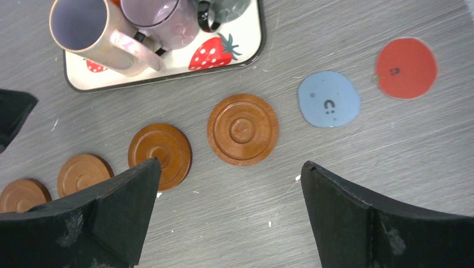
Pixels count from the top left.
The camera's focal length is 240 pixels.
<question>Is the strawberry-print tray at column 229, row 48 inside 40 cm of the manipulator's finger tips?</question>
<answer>yes</answer>
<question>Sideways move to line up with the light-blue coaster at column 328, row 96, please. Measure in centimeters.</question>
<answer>14.2 cm right, approximately.</answer>
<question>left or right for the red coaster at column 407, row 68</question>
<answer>Right, I think.</answer>
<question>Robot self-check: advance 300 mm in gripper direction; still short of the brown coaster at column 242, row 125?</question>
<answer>no</answer>
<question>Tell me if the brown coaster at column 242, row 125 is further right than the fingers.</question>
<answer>yes</answer>
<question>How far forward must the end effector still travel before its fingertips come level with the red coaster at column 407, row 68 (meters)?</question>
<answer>About 0.206 m along the axis.</answer>
